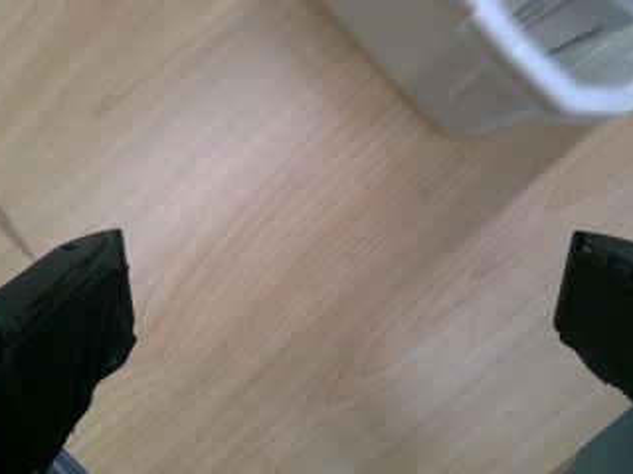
Measure how far the point at (517,316) and the point at (254,259) are from each other. (in millimeters) Leave out the unit.
163
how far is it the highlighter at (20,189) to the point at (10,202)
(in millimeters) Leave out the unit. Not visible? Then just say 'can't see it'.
can't see it
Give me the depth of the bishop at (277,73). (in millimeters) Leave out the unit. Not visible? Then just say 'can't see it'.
can't see it
